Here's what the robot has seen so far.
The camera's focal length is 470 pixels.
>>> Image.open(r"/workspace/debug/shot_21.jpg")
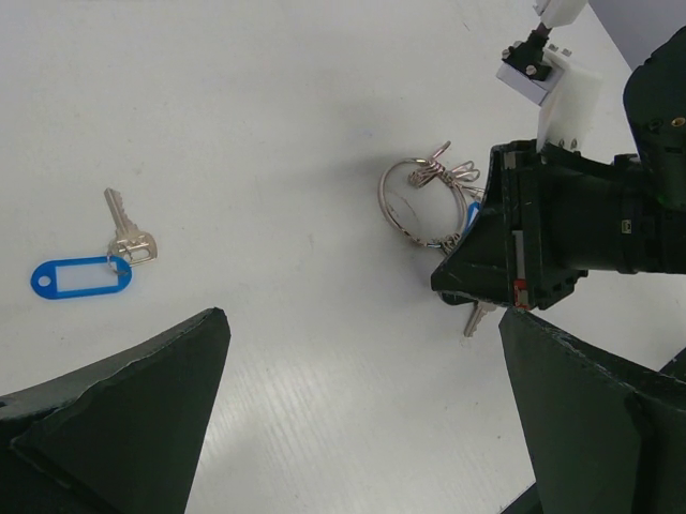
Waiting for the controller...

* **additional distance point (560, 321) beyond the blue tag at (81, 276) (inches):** 5.1
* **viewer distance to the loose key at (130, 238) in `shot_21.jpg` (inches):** 11.3
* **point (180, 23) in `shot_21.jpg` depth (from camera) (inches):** 14.3
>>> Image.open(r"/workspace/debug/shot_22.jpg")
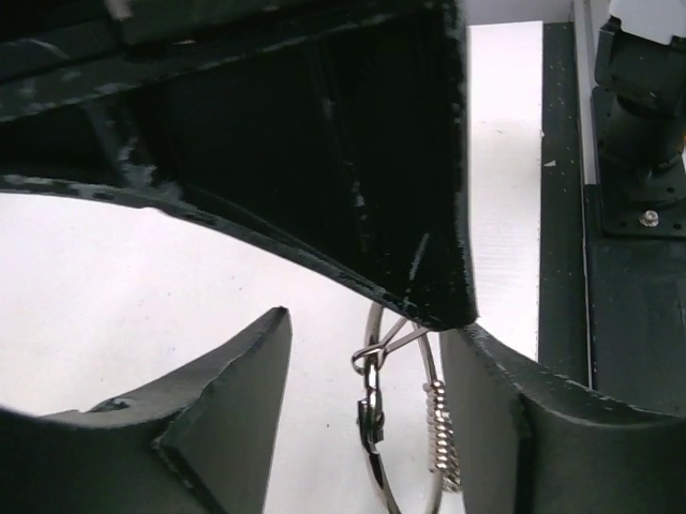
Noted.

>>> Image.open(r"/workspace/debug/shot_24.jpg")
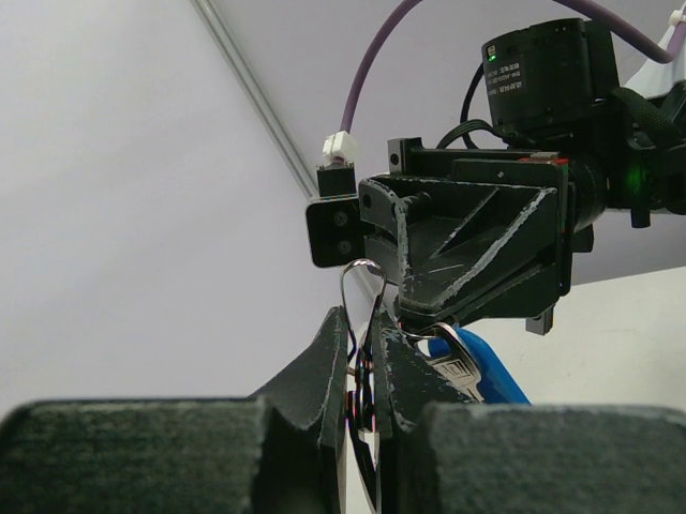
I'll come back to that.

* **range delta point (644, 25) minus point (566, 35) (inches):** 12.6
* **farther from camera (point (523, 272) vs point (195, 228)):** point (195, 228)
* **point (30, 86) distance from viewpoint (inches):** 25.3
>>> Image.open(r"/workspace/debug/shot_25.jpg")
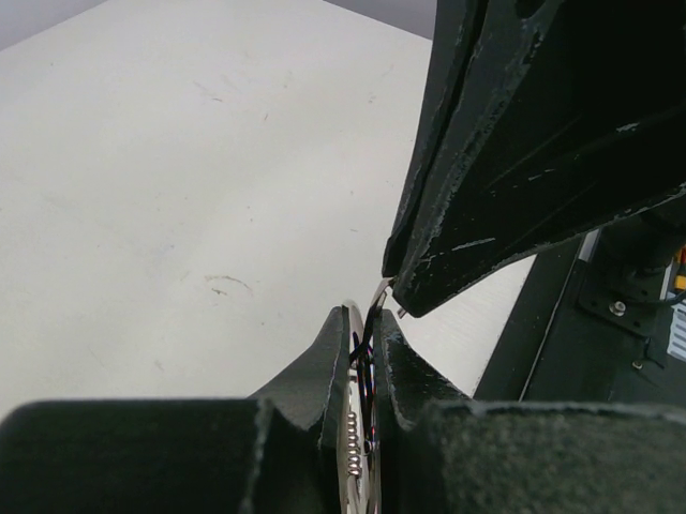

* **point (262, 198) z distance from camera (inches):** 19.0
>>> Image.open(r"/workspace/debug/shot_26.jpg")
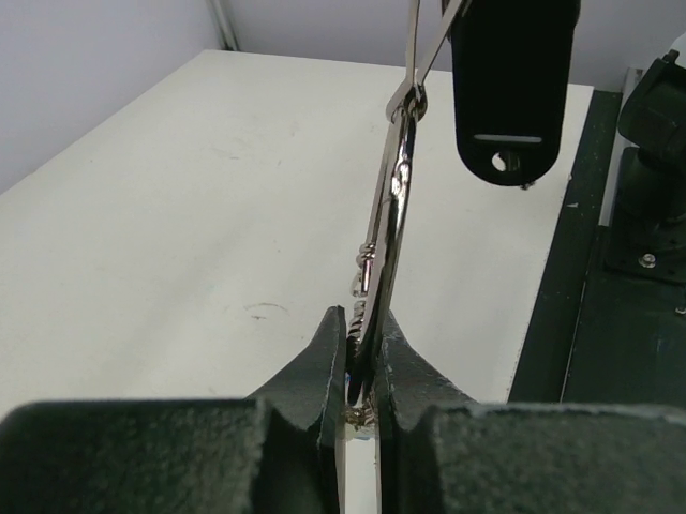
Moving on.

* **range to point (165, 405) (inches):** 1.4
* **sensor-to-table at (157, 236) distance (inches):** 21.5
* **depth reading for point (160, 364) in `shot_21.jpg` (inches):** 4.1
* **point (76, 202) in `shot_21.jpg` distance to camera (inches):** 11.2
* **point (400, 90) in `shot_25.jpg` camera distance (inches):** 23.7
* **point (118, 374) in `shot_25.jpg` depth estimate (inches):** 14.6
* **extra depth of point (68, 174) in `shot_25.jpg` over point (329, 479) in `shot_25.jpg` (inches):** 17.3
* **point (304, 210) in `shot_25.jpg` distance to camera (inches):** 18.7
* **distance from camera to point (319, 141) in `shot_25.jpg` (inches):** 21.2
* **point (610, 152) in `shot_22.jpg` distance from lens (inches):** 16.1
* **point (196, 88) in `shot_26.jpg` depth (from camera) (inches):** 31.4
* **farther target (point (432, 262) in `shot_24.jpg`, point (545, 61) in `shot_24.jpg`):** point (545, 61) in `shot_24.jpg`
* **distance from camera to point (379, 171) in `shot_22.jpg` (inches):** 3.8
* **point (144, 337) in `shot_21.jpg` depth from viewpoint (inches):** 10.7
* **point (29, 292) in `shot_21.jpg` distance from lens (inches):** 10.2
